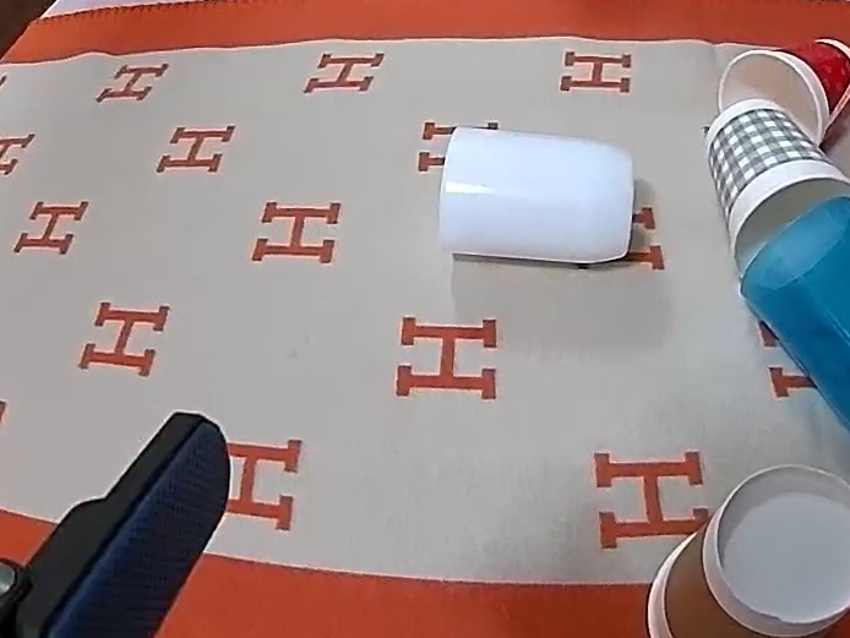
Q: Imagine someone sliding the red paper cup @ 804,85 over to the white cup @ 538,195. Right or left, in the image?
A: Left.
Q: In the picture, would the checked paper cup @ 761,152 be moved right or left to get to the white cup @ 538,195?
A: Left.
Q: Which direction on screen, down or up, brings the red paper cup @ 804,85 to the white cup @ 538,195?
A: Down.
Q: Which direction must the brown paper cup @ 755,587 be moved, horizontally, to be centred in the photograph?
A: Left.
